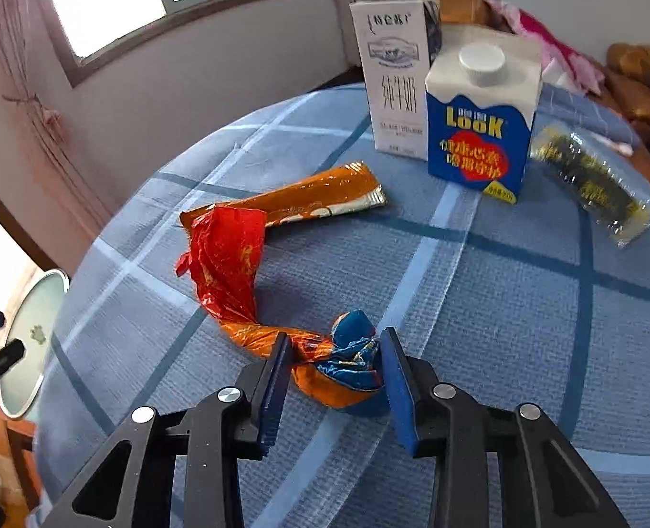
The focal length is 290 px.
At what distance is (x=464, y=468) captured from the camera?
0.155 ft

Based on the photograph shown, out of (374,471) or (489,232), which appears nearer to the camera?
(374,471)

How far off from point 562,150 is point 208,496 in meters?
0.292

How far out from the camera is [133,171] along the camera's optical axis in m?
1.073

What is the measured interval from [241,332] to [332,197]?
10.9 centimetres

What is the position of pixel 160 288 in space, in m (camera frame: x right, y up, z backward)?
(-0.123, -0.018, -0.196)

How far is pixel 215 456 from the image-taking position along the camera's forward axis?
5.3cm

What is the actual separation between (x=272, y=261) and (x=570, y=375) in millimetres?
186

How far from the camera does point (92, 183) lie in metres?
0.833

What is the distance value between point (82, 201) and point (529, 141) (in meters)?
1.245

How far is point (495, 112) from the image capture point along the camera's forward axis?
5.41 inches

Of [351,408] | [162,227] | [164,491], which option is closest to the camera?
[164,491]

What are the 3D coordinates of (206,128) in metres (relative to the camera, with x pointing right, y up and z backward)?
(-0.613, 0.696, -1.316)

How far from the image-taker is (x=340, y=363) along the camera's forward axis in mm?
109

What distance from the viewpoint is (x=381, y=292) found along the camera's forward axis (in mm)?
156

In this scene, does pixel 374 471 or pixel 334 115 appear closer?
pixel 374 471

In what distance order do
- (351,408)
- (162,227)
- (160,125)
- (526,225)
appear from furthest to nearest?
(160,125) → (162,227) → (526,225) → (351,408)

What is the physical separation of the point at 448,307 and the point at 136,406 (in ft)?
0.632

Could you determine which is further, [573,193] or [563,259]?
[573,193]

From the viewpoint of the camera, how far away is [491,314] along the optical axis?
13.1 centimetres

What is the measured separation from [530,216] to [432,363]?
12.4 cm

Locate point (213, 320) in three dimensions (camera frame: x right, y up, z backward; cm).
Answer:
(-6.8, -3.5, -16.9)

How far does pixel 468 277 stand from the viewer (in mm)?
148
